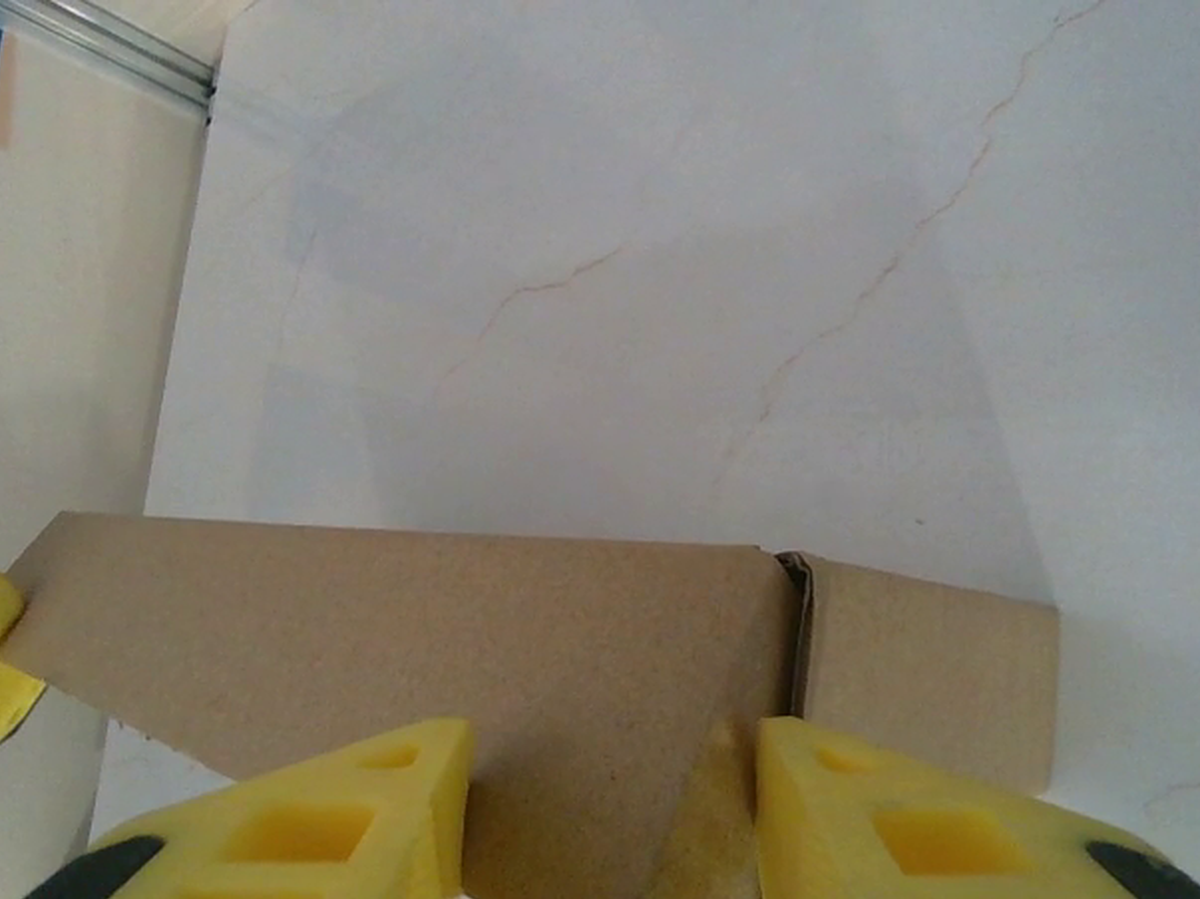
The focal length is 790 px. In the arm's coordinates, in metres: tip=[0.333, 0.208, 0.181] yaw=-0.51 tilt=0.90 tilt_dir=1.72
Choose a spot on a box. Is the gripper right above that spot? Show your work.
Box: pixel (615, 671)
Spot straight below the gripper: (620, 756)
Offset right in the image ≈ -0.004 m
Offset up in the image ≈ 0.009 m
Image right, in the arm's axes = (cos(yaw), sin(yaw)) = (cos(-0.51), sin(-0.51)) = (0.873, -0.488)
Image up, in the arm's axes = (-sin(yaw), cos(yaw)) = (0.488, 0.873)
Move = offset right × image right + offset up × image up = -0.004 × (0.873, -0.488) + 0.009 × (0.488, 0.873) = (0.001, 0.010) m
New position = tip + move = (0.333, 0.208) + (0.001, 0.010) = (0.334, 0.218) m
Distance to move = √(0.001² + 0.010²) = 0.010 m
Lined up (within 0.02 m)? 0.010 < 0.02, so yes
